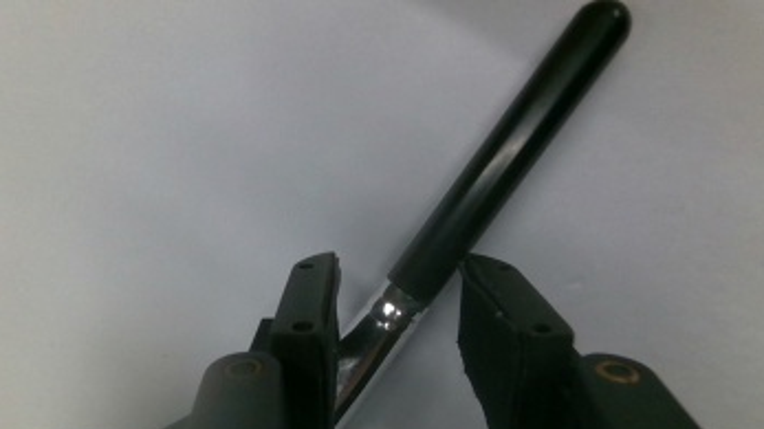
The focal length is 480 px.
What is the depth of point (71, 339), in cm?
13.6
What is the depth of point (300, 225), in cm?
12.2
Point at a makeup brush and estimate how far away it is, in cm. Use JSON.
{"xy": [487, 185], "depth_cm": 10.3}
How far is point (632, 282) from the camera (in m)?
0.110
